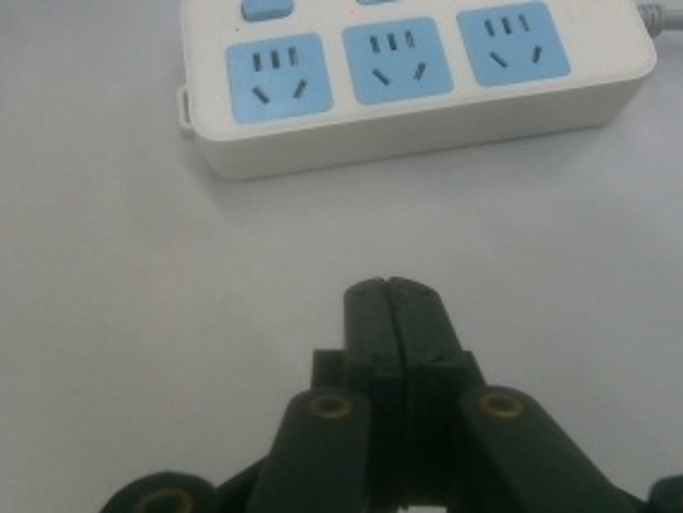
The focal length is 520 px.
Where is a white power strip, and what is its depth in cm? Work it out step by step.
Pixel: (333, 82)
Edge pixels: (182, 89), (636, 89)
Size in pixels = 636 - 182 = 454 px
True size ~ 16.3 cm
Distance = focal length * true size / size in pixels = 520 * 16.3 / 454 = 18.7 cm
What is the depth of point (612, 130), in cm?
21.0
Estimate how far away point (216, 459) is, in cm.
17.2
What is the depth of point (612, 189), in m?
0.202
